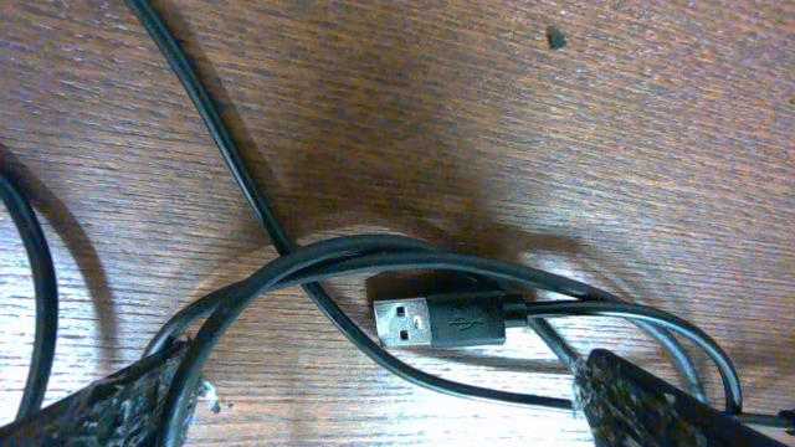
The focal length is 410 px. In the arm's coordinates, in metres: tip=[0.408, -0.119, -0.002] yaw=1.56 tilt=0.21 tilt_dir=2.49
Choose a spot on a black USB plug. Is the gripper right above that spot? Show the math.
Black USB plug: at (454, 320)
Spot straight below the gripper: (391, 351)
Gap right in the picture ≈ 0.014 m
Gap up in the picture ≈ 0.010 m
Picture right, in the arm's axes = (cos(yaw), sin(yaw)) = (cos(1.56), sin(1.56)) = (0.011, 1.000)
Picture up, in the arm's axes = (-sin(yaw), cos(yaw)) = (-1.000, 0.011)
Move = gap right × picture right + gap up × picture up = 0.014 × (0.011, 1.000) + 0.010 × (-1.000, 0.011) = (-0.010, 0.014) m
New position = tip + move = (0.408, -0.119) + (-0.010, 0.014) = (0.398, -0.105) m
Distance to move = √((-0.010)² + 0.014²) = 0.017 m
Lined up (within 0.02 m)? 0.017 < 0.02, so yes
